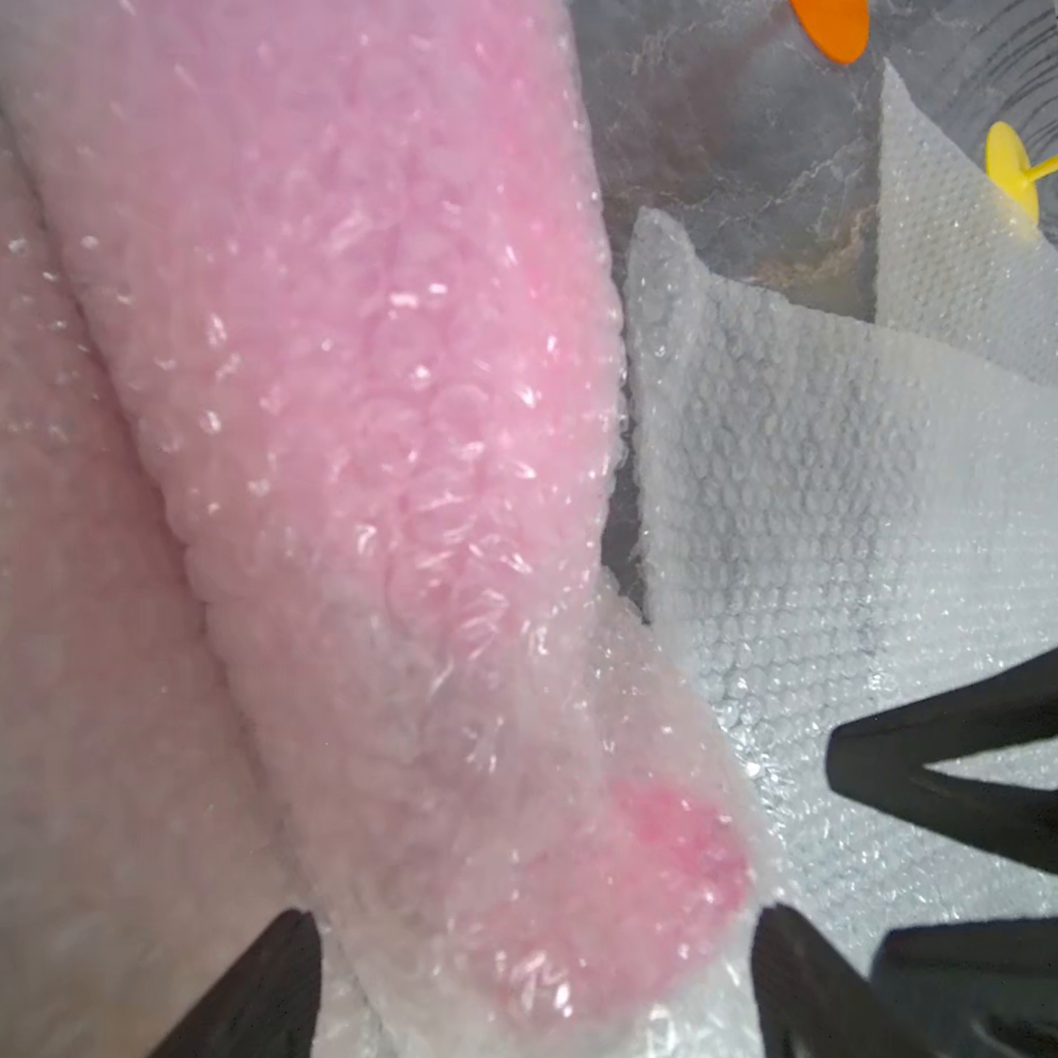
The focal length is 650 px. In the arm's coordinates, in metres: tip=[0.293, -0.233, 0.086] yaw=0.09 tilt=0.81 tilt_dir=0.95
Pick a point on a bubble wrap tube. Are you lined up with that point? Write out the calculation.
Bubble wrap tube: at (877, 521)
Where the gripper would land if lowered straight down: (455, 884)
Gap right in the image ≈ 0.224 m
Gap up in the image ≈ 0.090 m
Image right, in the arm's axes = (cos(yaw), sin(yaw)) = (cos(0.09), sin(0.09)) = (0.996, 0.090)
Image up, in the arm's axes = (-sin(yaw), cos(yaw)) = (-0.090, 0.996)
Move = gap right × image right + gap up × image up = 0.224 × (0.996, 0.090) + 0.090 × (-0.090, 0.996) = (0.215, 0.110) m
New position = tip + move = (0.293, -0.233) + (0.215, 0.110) = (0.508, -0.123) m
Length of the move = √(0.215² + 0.110²) = 0.242 m
Lined up (within 0.02 m)? 0.242 ≥ 0.02, so no
